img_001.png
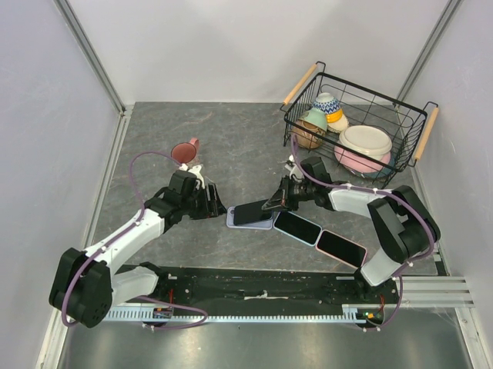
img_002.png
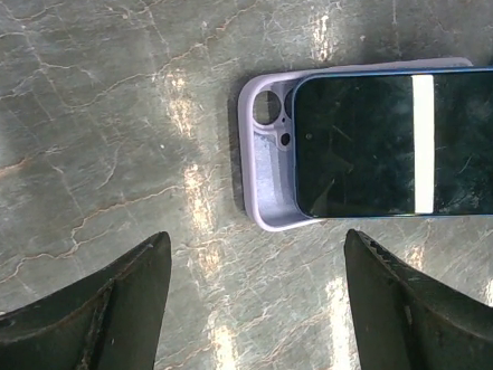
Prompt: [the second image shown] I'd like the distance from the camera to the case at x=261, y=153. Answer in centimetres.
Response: 21.6

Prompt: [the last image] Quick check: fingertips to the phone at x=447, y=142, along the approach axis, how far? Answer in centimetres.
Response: 6.2

